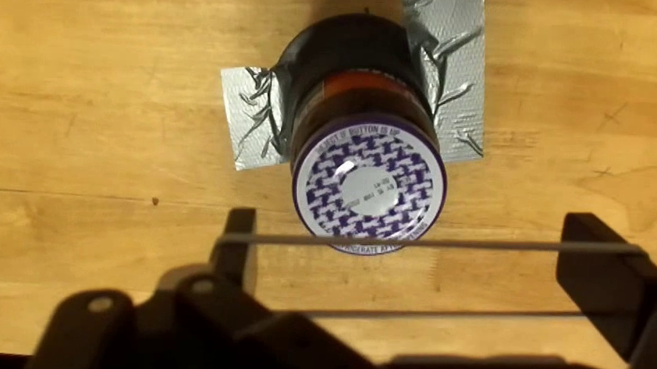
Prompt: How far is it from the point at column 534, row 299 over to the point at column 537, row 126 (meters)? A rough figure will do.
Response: 0.13 m

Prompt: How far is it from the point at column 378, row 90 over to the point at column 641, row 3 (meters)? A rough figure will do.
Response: 0.19 m

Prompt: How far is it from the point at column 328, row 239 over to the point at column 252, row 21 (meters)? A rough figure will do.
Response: 0.16 m

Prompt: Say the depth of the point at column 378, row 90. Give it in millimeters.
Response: 249 mm

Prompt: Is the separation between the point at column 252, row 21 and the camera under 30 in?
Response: yes

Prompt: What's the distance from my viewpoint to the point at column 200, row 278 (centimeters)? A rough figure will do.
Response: 12 cm

